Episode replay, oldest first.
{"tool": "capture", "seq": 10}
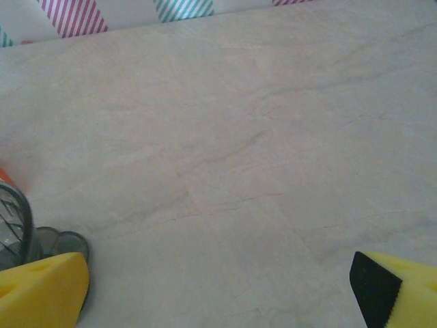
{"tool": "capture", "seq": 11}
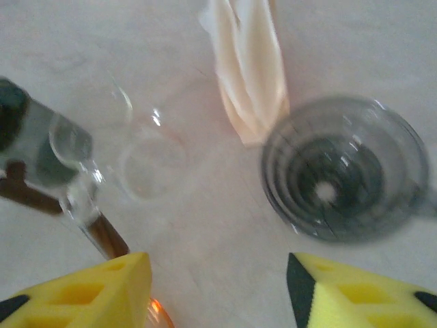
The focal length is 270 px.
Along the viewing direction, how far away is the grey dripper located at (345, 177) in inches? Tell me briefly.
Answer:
Close to 9 inches.
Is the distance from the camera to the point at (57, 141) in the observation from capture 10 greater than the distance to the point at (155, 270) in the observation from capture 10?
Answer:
Yes
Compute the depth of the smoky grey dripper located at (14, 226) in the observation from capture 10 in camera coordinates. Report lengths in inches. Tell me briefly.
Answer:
Around 6 inches.
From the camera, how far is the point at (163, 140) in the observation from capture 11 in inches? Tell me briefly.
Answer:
Roughly 13 inches from the viewpoint.
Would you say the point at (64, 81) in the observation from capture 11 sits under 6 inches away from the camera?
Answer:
No
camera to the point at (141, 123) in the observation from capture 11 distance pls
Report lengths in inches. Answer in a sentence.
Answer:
That's 13 inches.
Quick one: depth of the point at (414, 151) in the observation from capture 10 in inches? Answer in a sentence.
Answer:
It's about 9 inches away.
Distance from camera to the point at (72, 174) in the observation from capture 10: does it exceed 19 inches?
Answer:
No
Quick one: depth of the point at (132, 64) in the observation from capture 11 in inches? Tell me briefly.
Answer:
About 15 inches from the camera.
